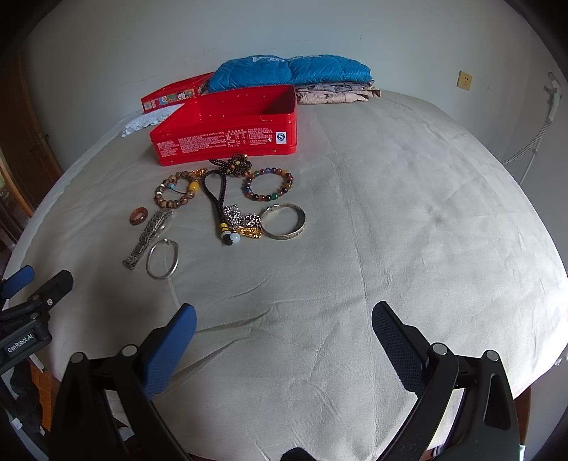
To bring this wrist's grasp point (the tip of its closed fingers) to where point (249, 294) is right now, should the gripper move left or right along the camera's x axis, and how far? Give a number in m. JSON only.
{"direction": "left", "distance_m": 0.031}

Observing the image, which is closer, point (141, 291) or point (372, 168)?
point (141, 291)

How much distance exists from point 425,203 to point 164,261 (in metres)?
0.330

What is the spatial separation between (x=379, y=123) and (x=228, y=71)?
45.6 cm

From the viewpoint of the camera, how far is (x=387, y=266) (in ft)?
0.638

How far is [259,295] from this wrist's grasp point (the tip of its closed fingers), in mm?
59

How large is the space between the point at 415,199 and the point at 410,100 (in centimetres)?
66.2

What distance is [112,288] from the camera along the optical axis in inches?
7.46

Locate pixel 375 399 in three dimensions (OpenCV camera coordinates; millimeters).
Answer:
(69, 120, 124)

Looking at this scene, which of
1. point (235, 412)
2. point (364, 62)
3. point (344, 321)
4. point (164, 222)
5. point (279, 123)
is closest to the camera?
point (235, 412)

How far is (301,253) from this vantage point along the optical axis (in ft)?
0.684

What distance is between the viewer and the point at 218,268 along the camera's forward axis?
0.661 ft

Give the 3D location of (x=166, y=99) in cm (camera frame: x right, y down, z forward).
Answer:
(-39.1, -47.5, 53.4)

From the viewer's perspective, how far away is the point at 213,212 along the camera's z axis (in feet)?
0.818

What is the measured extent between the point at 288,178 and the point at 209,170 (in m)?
0.126

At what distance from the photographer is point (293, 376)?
0.141 m

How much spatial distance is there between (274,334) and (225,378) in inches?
2.11

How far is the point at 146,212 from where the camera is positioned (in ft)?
0.846

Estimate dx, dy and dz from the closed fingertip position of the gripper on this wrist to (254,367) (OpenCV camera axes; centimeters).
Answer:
(-2.4, 6.0, 1.7)

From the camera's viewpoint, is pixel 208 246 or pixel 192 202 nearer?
pixel 208 246

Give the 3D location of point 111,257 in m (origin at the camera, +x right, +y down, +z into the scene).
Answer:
(-0.222, 0.021, 0.215)

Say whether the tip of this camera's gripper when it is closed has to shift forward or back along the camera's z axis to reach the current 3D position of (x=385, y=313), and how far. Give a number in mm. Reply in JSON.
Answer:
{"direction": "back", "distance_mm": 38}

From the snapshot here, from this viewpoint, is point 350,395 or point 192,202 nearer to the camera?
point 350,395

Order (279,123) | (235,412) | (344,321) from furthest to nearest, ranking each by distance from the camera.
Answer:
(279,123)
(344,321)
(235,412)

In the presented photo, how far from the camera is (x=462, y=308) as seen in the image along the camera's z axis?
0.158 metres

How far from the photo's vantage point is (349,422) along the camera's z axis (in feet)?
0.376

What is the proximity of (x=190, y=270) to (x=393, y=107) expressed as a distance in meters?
0.663
